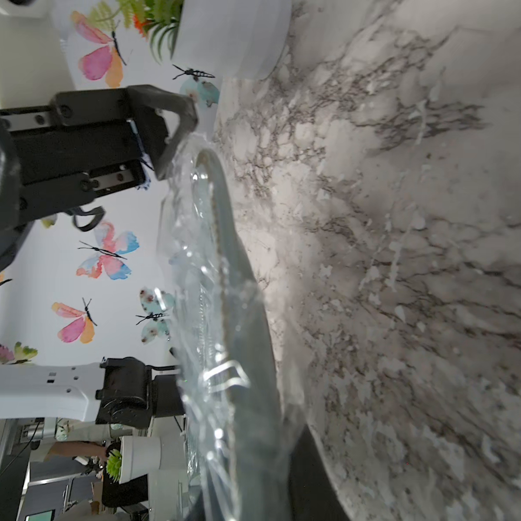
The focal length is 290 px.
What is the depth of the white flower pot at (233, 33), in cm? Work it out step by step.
Actual span ≈ 11.7 cm
Edge pixels: (178, 33), (284, 40)
Apparent span = √((284 - 178)² + (40 - 33)²) = 106 px
Distance = focal length · actual span / apparent span = 290 · 11.7 / 106 = 32.0 cm
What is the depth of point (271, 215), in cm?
32.4
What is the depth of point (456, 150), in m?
0.145
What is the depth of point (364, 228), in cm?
19.5
